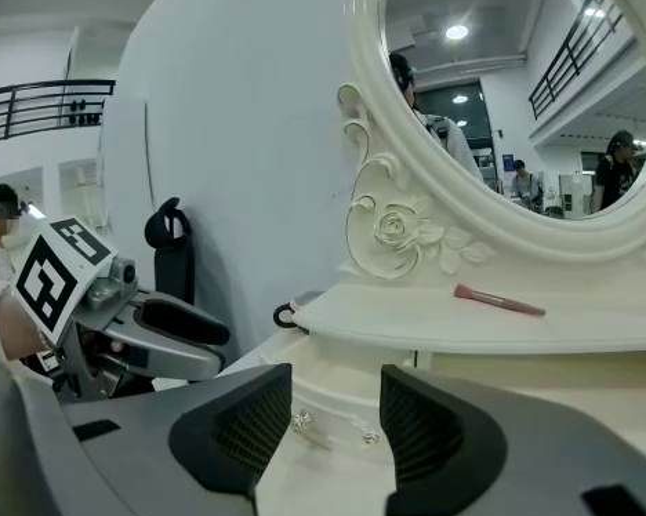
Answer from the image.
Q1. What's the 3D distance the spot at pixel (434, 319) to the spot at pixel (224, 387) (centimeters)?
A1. Just about 21.7 cm.

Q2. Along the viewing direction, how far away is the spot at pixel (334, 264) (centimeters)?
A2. About 41.1 cm.

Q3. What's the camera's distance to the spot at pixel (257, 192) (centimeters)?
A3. Around 49.3 cm.

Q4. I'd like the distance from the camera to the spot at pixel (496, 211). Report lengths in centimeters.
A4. It's about 19.9 cm away.

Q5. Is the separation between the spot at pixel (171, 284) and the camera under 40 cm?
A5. No

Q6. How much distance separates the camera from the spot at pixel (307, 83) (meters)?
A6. It's 0.341 m away.

